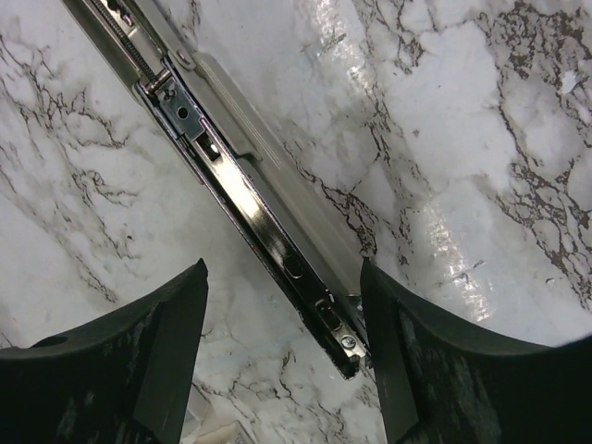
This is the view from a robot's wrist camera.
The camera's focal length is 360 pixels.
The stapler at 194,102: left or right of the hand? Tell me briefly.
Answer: Should be left.
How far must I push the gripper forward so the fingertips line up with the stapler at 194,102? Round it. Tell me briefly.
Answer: 4cm more.
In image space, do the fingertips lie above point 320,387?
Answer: Yes.
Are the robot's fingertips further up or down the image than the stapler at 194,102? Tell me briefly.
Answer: The robot's fingertips are further down in the image.
